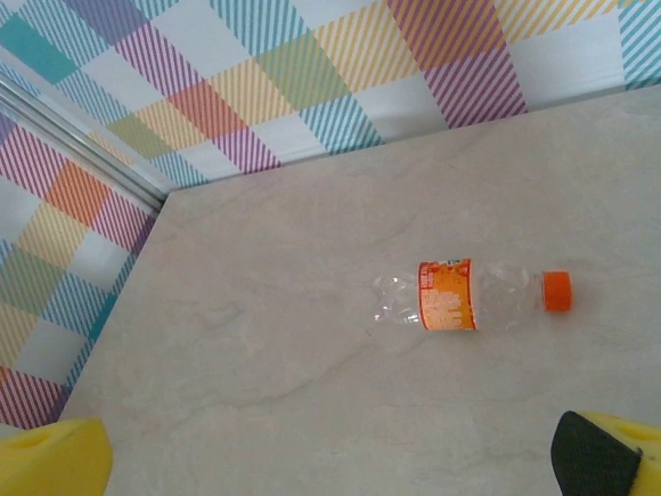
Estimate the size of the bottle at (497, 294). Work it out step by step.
True size ≈ 15.0 cm
Endpoints: (378, 294), (571, 294)
Apparent size = 571 - 378 = 193 px
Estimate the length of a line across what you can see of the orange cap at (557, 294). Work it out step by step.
True size ≈ 3.0 cm
Endpoints: (557, 271), (557, 311)
Apparent size = 311 - 271 = 40 px
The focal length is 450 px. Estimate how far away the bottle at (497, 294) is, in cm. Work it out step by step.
Depth = focal length × true size / apparent size = 450 × 15.0 / 193 = 35.0 cm
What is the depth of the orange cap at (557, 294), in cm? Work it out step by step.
Depth = focal length × true size / apparent size = 450 × 3.0 / 40 = 33.8 cm
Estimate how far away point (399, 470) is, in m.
0.361
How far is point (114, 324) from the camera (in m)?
0.730
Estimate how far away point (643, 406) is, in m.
0.293
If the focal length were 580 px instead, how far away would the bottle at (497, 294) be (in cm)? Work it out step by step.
Depth = focal length × true size / apparent size = 580 × 15.0 / 193 = 45.1 cm
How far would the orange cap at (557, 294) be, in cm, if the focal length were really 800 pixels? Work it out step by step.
Depth = focal length × true size / apparent size = 800 × 3.0 / 40 = 60.0 cm
